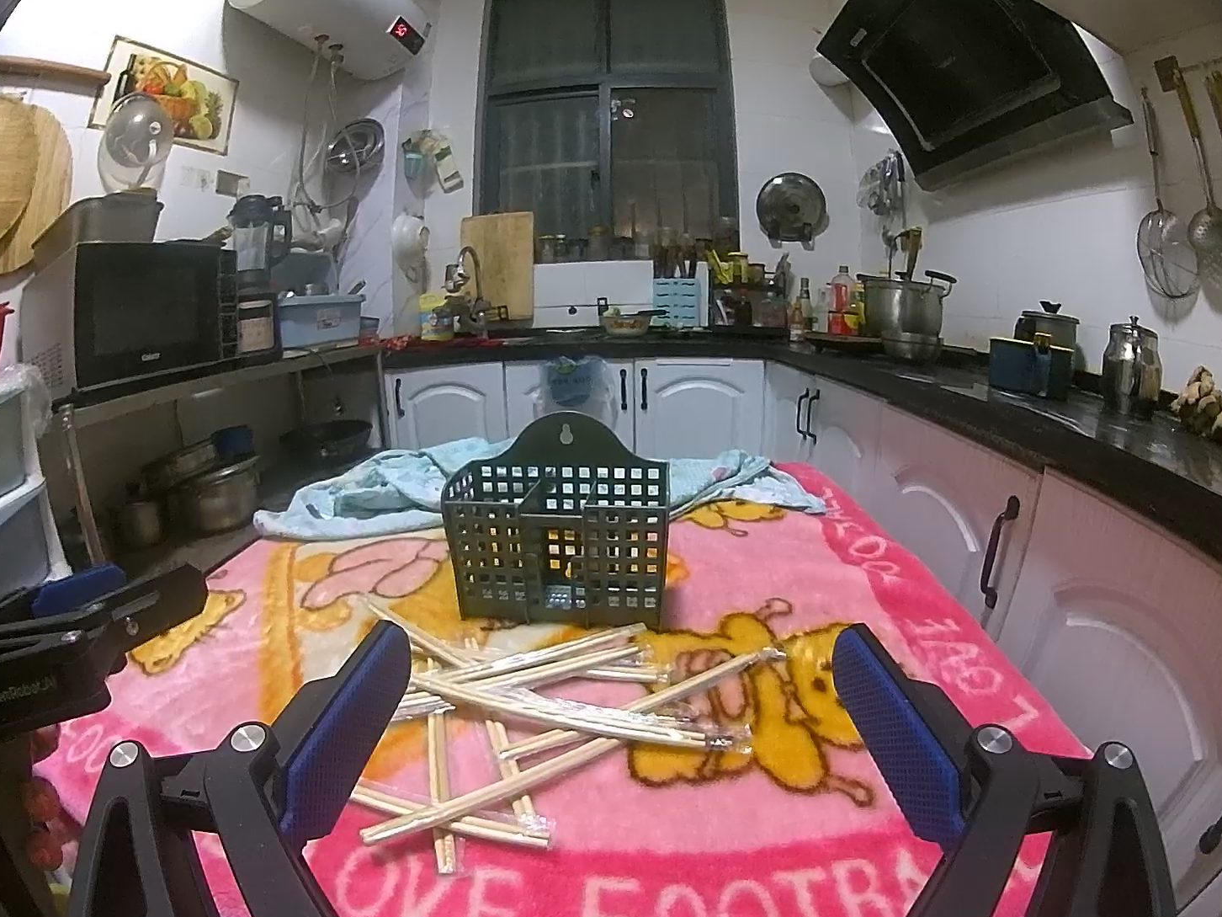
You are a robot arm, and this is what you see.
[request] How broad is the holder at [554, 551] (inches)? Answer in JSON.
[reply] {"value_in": 6.9}
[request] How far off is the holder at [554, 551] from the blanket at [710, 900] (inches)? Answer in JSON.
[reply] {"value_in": 11.5}
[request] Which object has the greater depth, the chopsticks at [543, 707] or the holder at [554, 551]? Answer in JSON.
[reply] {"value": "holder"}
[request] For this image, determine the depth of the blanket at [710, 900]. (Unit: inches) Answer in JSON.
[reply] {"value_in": 7.0}
